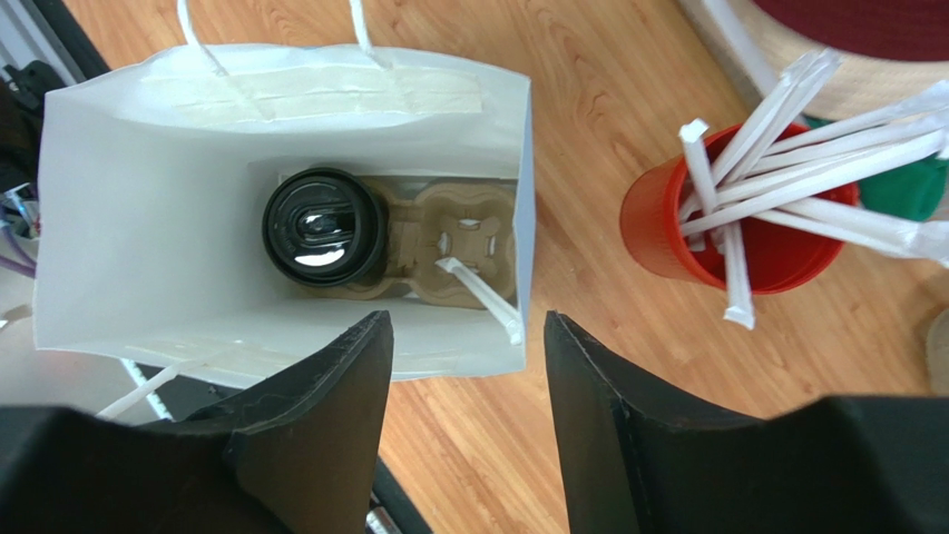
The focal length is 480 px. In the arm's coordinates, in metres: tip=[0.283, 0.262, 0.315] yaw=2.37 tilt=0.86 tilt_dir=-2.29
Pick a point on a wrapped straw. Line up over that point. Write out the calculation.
Wrapped straw: at (488, 297)
Where the gripper would land: (491, 276)
Offset right in the picture ~ -0.001 m
Offset up in the picture ~ -0.013 m
Picture right, in the arm's axes = (cos(yaw), sin(yaw)) = (cos(2.37), sin(2.37)) = (-0.717, 0.697)
Picture up, in the arm's axes = (-sin(yaw), cos(yaw)) = (-0.697, -0.717)
Move = offset right * picture right + offset up * picture up = -0.001 * (-0.717, 0.697) + (-0.013) * (-0.697, -0.717) = (0.010, 0.009) m
New position = tip + move = (0.283, 0.262) + (0.010, 0.009) = (0.293, 0.271) m
Distance to move = sqrt(0.010**2 + 0.009**2) = 0.013 m
Already lined up (within 0.02 m)? 0.013 < 0.02, so yes
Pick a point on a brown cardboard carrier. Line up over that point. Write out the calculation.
Brown cardboard carrier: at (468, 234)
Where the gripper would land: (491, 276)
Offset right in the picture ~ -0.022 m
Offset up in the picture ~ 0.040 m
Picture right, in the arm's axes = (cos(yaw), sin(yaw)) = (cos(2.37), sin(2.37)) = (-0.717, 0.697)
Picture up, in the arm's axes = (-sin(yaw), cos(yaw)) = (-0.697, -0.717)
Move = offset right * picture right + offset up * picture up = -0.022 * (-0.717, 0.697) + 0.040 * (-0.697, -0.717) = (-0.012, -0.044) m
New position = tip + move = (0.283, 0.262) + (-0.012, -0.044) = (0.271, 0.218) m
Distance to move = sqrt((-0.012)**2 + (-0.044)**2) = 0.046 m
Already lined up (within 0.02 m)? 0.046 >= 0.02, so no
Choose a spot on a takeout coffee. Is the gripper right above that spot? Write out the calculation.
Takeout coffee: at (324, 228)
Where the gripper would land: (491, 276)
Offset right in the picture ~ -0.117 m
Offset up in the picture ~ 0.040 m
Picture right, in the arm's axes = (cos(yaw), sin(yaw)) = (cos(2.37), sin(2.37)) = (-0.717, 0.697)
Picture up, in the arm's axes = (-sin(yaw), cos(yaw)) = (-0.697, -0.717)
Move = offset right * picture right + offset up * picture up = -0.117 * (-0.717, 0.697) + 0.040 * (-0.697, -0.717) = (0.056, -0.110) m
New position = tip + move = (0.283, 0.262) + (0.056, -0.110) = (0.339, 0.152) m
Distance to move = sqrt(0.056**2 + (-0.110)**2) = 0.123 m
Lined up (within 0.02 m)? 0.123 >= 0.02, so no
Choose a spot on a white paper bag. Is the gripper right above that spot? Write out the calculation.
White paper bag: at (145, 211)
Where the gripper would land: (491, 276)
Offset right in the picture ~ -0.181 m
Offset up in the picture ~ 0.044 m
Picture right, in the arm's axes = (cos(yaw), sin(yaw)) = (cos(2.37), sin(2.37)) = (-0.717, 0.697)
Picture up, in the arm's axes = (-sin(yaw), cos(yaw)) = (-0.697, -0.717)
Move = offset right * picture right + offset up * picture up = -0.181 * (-0.717, 0.697) + 0.044 * (-0.697, -0.717) = (0.099, -0.158) m
New position = tip + move = (0.283, 0.262) + (0.099, -0.158) = (0.382, 0.104) m
Distance to move = sqrt(0.099**2 + (-0.158)**2) = 0.186 m
Lined up (within 0.02 m)? 0.186 >= 0.02, so no
